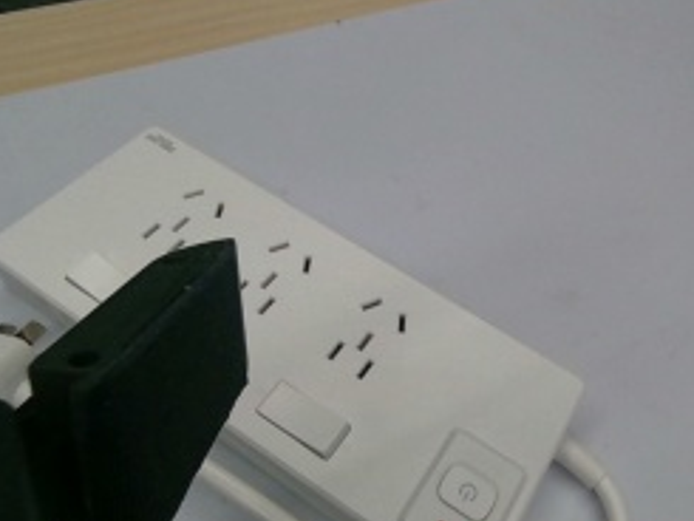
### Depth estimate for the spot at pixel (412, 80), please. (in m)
That's 0.343 m.

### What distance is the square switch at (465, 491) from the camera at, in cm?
That's 19.1 cm.

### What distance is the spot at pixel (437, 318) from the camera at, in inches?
The camera is 9.0 in from the spot at pixel (437, 318).

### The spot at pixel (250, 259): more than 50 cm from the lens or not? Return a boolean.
false

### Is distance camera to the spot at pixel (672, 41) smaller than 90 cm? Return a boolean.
true

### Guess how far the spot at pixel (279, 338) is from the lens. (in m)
About 0.225 m from the camera.

